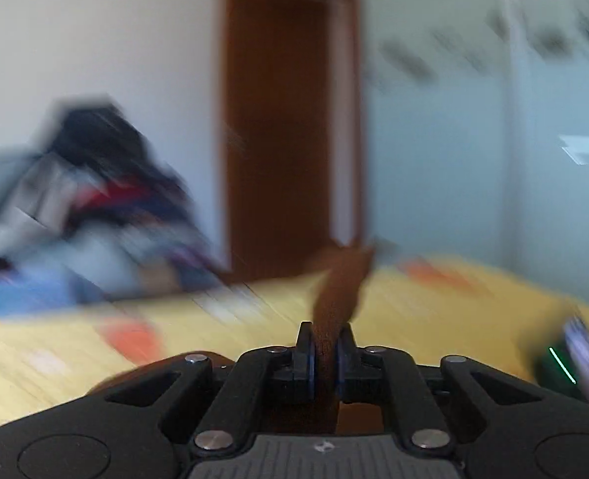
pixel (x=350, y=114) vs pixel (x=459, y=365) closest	Pixel (x=459, y=365)
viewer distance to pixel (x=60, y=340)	0.48 meters
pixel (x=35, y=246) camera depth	1.49 meters
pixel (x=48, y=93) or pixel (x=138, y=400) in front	Pixel (x=138, y=400)
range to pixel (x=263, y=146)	2.48 meters
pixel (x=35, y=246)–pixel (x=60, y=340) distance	1.37 meters
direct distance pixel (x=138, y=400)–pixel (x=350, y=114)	1.61 meters
